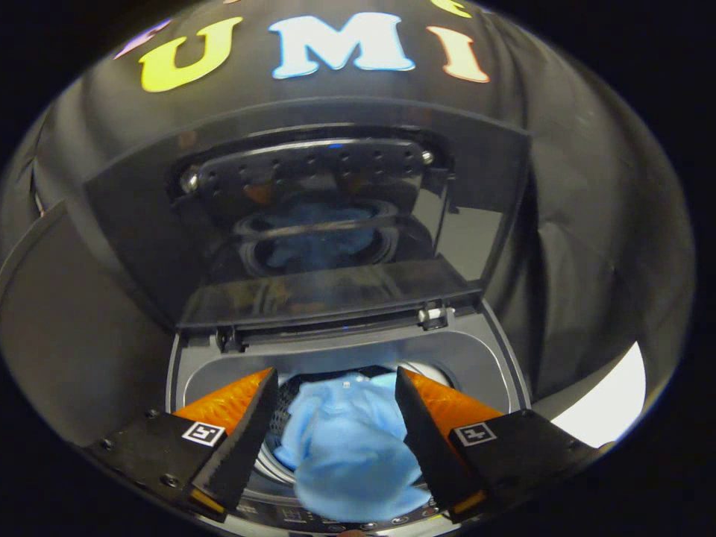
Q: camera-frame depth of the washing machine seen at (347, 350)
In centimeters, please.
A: About 21.8 centimeters
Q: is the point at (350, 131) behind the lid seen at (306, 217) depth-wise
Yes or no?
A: No
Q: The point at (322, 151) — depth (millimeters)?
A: About 140 millimeters
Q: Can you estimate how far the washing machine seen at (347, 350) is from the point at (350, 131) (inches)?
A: About 8.3 inches
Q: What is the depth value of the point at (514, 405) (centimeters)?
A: About 17.7 centimeters
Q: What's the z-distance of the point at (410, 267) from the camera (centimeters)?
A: About 22.5 centimeters
